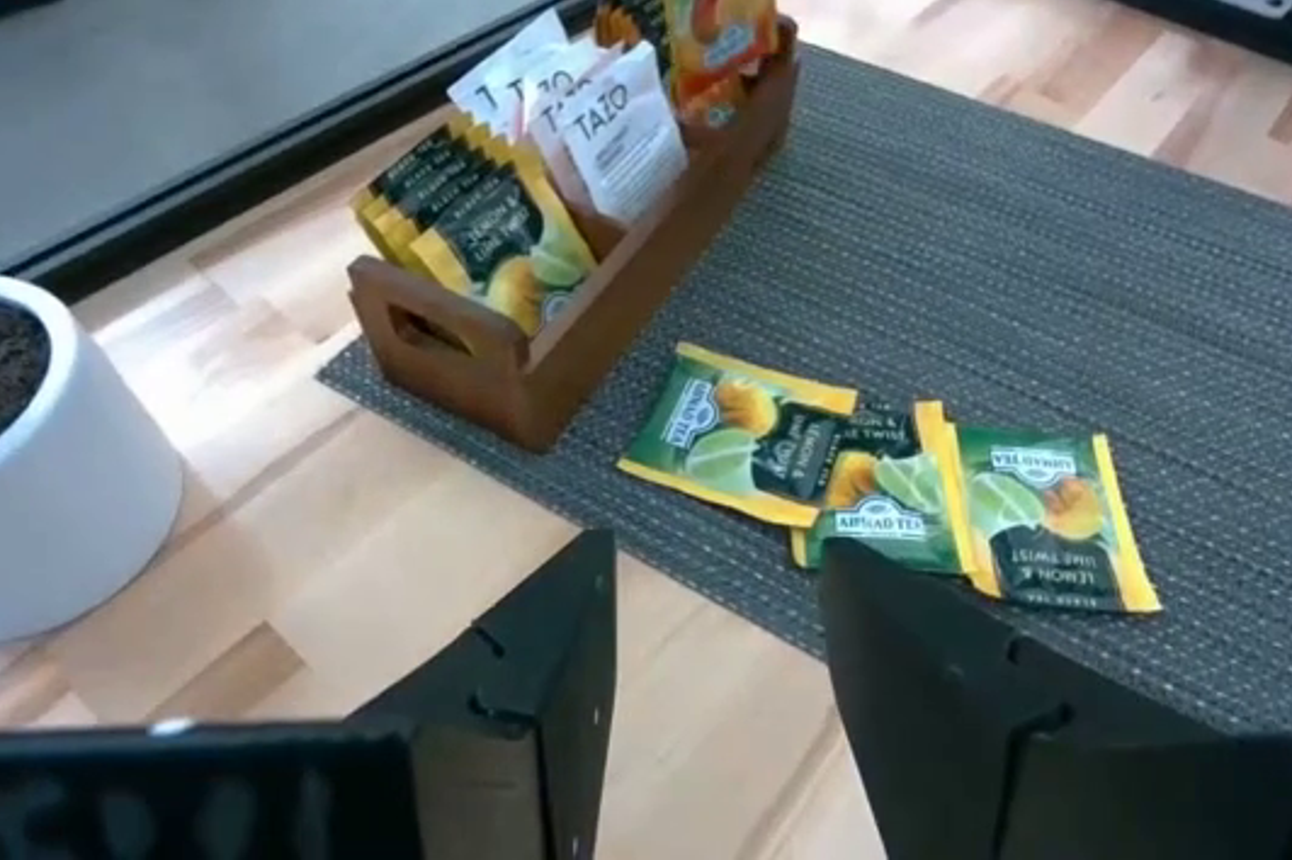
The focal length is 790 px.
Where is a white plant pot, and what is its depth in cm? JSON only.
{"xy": [23, 535], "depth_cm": 22.4}
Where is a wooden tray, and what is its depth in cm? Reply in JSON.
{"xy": [513, 382], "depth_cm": 27.1}
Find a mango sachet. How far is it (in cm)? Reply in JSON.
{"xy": [1047, 542], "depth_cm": 28.4}
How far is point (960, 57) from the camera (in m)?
0.49
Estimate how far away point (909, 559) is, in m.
0.28
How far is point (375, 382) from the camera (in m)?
0.32
